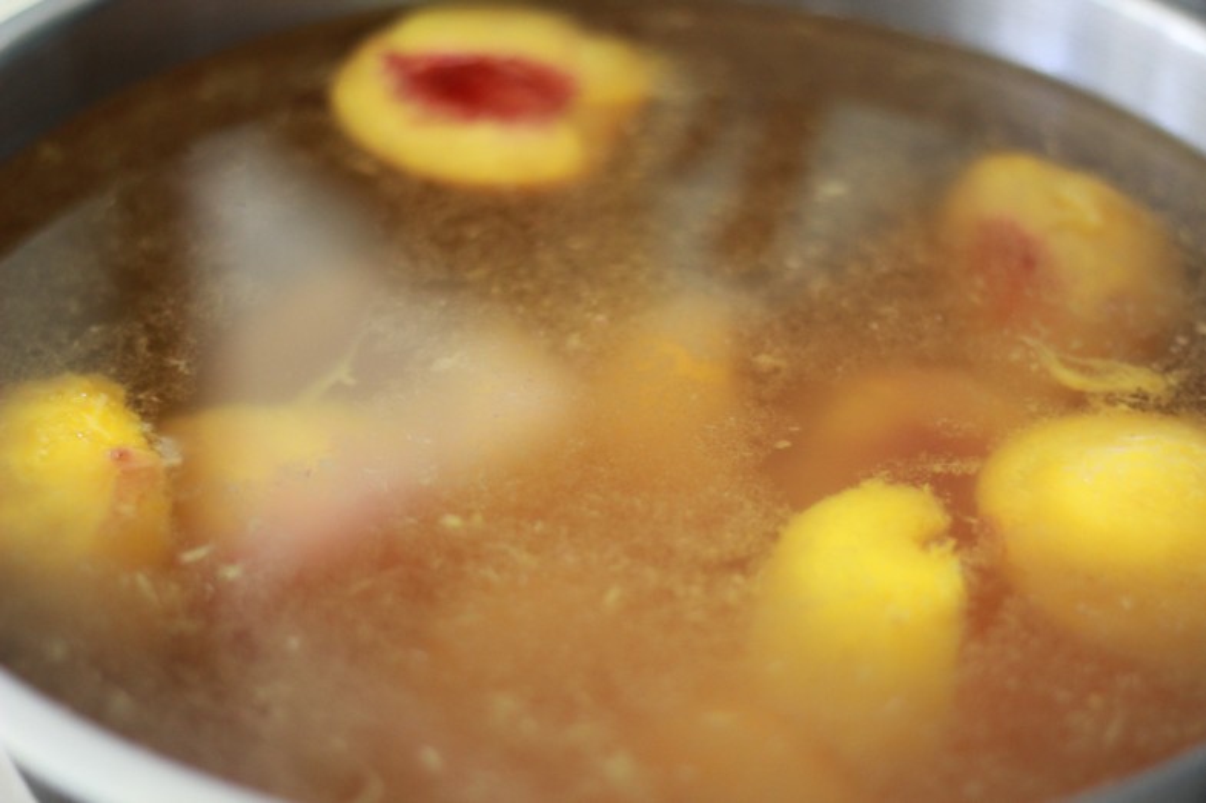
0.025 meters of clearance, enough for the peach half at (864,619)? no
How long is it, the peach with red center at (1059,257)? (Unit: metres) 0.069
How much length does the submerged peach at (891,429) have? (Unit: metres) 0.062
